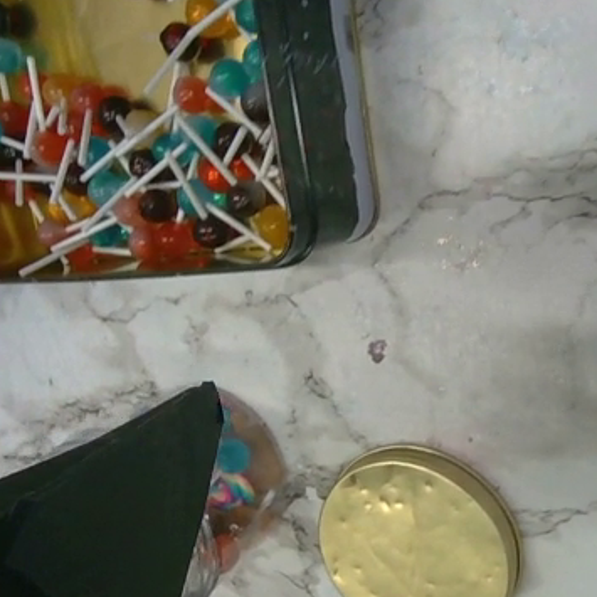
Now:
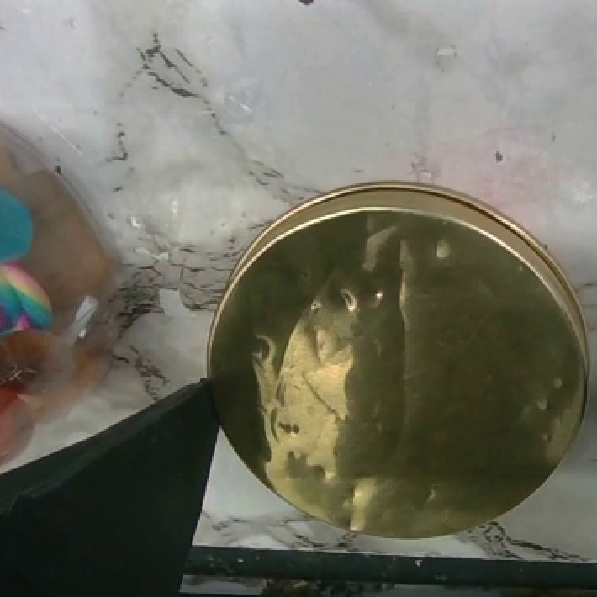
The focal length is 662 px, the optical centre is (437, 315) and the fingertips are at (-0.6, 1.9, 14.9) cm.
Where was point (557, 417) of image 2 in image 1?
[499, 586]
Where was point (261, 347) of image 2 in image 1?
[345, 522]
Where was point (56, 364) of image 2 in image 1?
[253, 521]
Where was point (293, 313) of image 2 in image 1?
[364, 512]
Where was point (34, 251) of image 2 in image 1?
[249, 467]
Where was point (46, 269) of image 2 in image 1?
[253, 475]
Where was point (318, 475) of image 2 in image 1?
[372, 595]
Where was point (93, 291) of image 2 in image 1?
[274, 485]
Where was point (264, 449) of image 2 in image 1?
[344, 577]
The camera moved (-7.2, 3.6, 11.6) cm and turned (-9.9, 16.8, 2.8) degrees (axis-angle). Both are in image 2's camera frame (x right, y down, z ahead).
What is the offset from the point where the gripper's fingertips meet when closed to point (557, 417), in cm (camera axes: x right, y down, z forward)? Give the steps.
Same point in image 1: (499, 586)
Lens distortion: small
With the camera's turn undone = (499, 586) rotated by (9.9, -16.8, -2.8) degrees = (314, 464)
Disparity in x = 314 − 557 = -243 px
Pixels from centre = 314 − 437 = -123 px
Depth = (focal length × move right − pixels from centre × move ahead) ÷ disparity = (662 × (-7.2) − (-123) × 11.6) ÷ (-243) = (-4766.4 − (-1426.8)) ÷ (-243) = -3339.6 ÷ (-243) = 13.7 cm
Right of the camera = (x − centre x) × depth ÷ focal length = (557 − 437) × 13.7 ÷ 662 = 2.5 cm
Down from the camera = (y − centre y) × depth ÷ focal length = (417 − 315) × 13.7 ÷ 662 = 2.1 cm
From the fingertips = (right, down, depth) − fingertips = (2.5, 2.1, 13.7) − (-0.6, 1.9, 14.9) = (3.1, 0.2, -1.2) cm
Between the fingers? maybe
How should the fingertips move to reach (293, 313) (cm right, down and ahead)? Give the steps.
Same point in image 1: (364, 512)
Lens distortion: small
With the camera's turn undone = (364, 512) rotated by (9.9, -16.8, -2.8) degrees = (169, 410)
Disparity in x = 169 − 293 = -124 px
Pixels from centre = 169 − 437 = -268 px
Depth = (focal length × move right − pixels from centre × move ahead) ÷ disparity = (662 × (-7.2) − (-268) × 11.6) ÷ (-124) = (-4766.4 − (-3108.8)) ÷ (-124) = -1657.6 ÷ (-124) = 13.4 cm
Right of the camera = (x − centre x) × depth ÷ focal length = (293 − 437) × 13.4 ÷ 662 = -2.9 cm
Down from the camera = (y − centre y) × depth ÷ focal length = (313 − 315) × 13.4 ÷ 662 = 0.0 cm
From the fingertips = (right, down, depth) − fingertips = (-2.9, 0.0, 13.4) − (-0.6, 1.9, 14.9) = (-2.3, -1.9, -1.5) cm
Between the fingers? no
